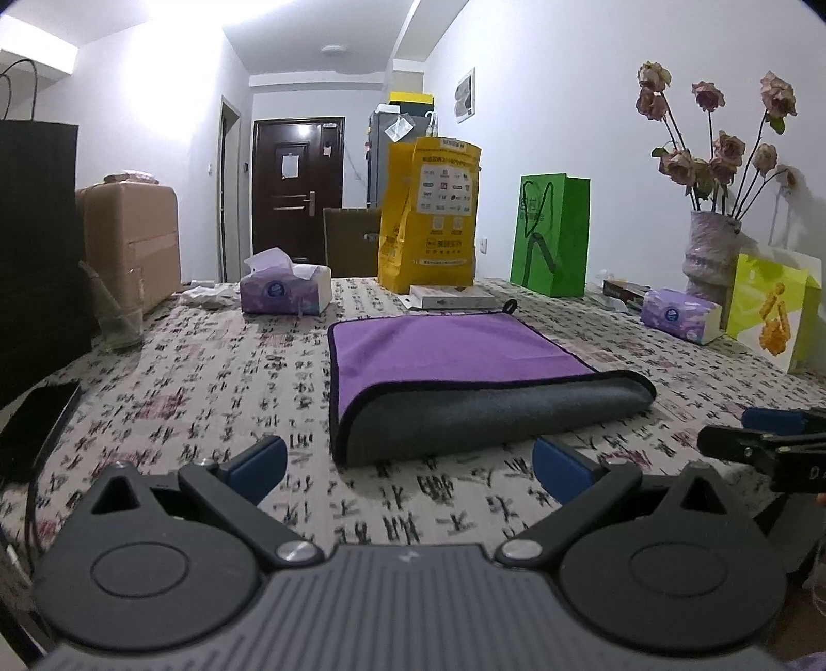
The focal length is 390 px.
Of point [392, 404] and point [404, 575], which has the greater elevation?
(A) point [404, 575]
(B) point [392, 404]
A
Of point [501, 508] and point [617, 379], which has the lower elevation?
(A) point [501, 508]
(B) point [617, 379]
A
